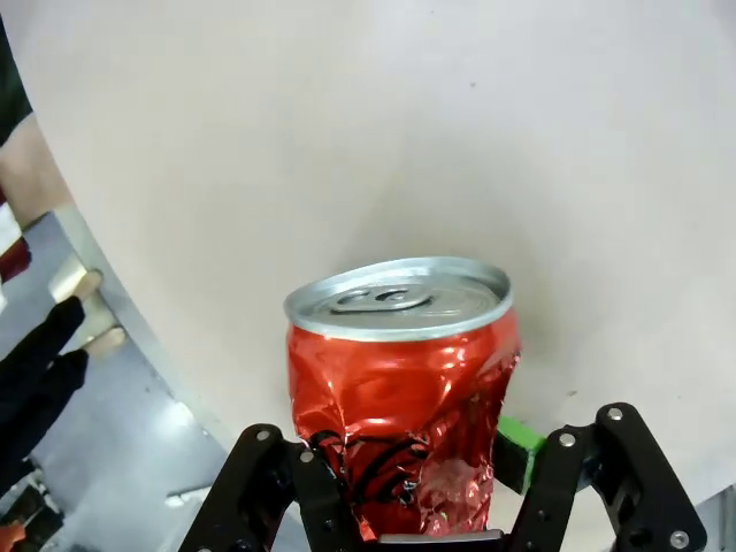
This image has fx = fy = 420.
Prompt: How far from the camera would you say the point at <221, 349> is, in inches? Number only.
Response: 6.5

Prompt: The point at <510, 493>: more than 10 in from the lens or not? True or false?
Response: False.

Prompt: Distance from the point at <711, 263> to the red can @ <403, 390>, in inches? Number only.
Response: 5.1

Prompt: I'm trying to figure out if the red can @ <403, 390> or the point at <711, 263> is closer to the camera. Which?
Response: red can @ <403, 390>

Prompt: Relative to the camera, is the point at <404, 55> nearer than the point at <202, 253>? True or false?
Response: True.

Prompt: Need depth of the point at <580, 98> from the camera. (Unit: inches) Number only.
Response: 4.3

Prompt: What's the camera depth reading for the point at <307, 40>, in inches? Number only.
Response: 4.6

